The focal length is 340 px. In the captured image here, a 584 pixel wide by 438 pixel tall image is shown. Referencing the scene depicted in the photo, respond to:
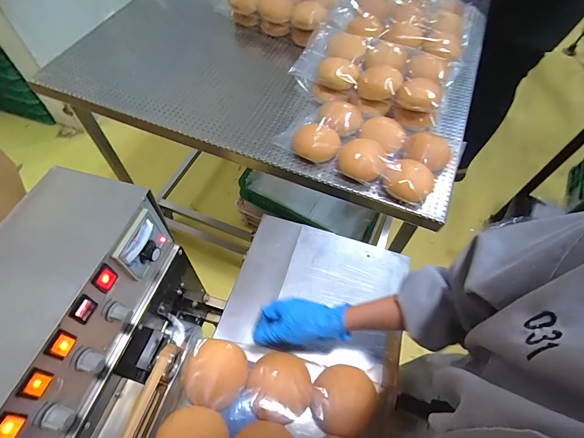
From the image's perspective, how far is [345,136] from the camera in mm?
754

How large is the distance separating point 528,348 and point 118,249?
1.308 feet

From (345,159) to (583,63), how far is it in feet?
7.743

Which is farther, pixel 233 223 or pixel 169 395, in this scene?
pixel 233 223

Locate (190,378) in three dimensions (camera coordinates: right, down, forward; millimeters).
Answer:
(-149, 235, 497)

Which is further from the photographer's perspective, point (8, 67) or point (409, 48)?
point (8, 67)

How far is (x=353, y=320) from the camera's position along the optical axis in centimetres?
47.3

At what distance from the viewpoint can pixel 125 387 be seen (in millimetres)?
460

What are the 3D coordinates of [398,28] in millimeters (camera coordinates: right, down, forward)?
(269, -481, 853)

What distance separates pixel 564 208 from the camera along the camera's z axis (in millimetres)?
1253

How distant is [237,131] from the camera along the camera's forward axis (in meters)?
0.951

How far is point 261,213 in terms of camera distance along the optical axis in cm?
153.2

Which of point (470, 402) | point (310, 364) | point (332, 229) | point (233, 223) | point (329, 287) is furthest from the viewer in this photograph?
point (233, 223)

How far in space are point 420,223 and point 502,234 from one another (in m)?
0.306

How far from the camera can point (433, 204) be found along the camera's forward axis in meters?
0.688

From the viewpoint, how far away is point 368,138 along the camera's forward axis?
2.374 ft

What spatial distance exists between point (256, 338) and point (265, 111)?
0.601 m

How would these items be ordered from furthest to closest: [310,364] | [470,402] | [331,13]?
[331,13] > [310,364] > [470,402]

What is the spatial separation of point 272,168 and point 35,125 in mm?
1870

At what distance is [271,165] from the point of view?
0.738 meters

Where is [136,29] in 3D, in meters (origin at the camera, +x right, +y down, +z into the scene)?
(-0.505, -0.616, 1.095)

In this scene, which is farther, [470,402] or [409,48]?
[409,48]

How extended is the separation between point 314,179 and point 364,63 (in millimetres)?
348
